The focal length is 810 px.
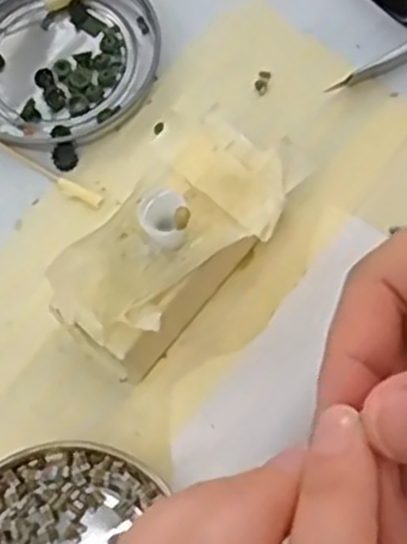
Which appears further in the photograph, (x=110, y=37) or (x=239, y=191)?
(x=110, y=37)

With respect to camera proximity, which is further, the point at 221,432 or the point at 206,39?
the point at 206,39

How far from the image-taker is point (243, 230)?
24.5cm

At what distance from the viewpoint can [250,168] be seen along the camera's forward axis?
0.250 m

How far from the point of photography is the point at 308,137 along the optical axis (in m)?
0.290

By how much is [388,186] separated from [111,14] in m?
0.127

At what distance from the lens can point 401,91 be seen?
291 millimetres

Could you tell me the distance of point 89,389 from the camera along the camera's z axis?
0.264m

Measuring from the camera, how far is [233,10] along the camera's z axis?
310mm

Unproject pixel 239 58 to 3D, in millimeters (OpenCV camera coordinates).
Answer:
(14, -81, 303)

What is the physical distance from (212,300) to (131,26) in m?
0.115

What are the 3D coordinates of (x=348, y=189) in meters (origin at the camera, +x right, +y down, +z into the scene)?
(0.051, -0.029, 0.280)

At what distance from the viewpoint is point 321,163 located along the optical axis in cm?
28.6

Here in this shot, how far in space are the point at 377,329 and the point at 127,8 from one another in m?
0.184

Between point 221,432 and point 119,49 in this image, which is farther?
point 119,49

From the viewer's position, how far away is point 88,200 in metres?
0.287

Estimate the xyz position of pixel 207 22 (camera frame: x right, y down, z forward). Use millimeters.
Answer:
(2, -98, 310)

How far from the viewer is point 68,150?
29.2cm

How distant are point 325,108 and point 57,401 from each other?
0.458 feet

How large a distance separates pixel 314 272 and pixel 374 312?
84 millimetres

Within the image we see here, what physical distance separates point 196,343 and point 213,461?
3.8 centimetres
